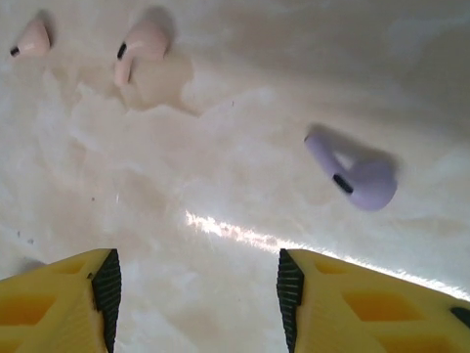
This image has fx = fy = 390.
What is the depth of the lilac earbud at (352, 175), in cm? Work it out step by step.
True size ≈ 2.7 cm
Edges: (318, 161), (394, 194)
Size in the image = √((394 - 318)² + (194 - 161)²) = 83 px
Distance = focal length · true size / size in the image = 390 · 2.7 / 83 = 12.7 cm
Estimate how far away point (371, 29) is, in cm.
12.3
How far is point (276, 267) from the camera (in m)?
0.155
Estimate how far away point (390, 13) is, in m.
0.120
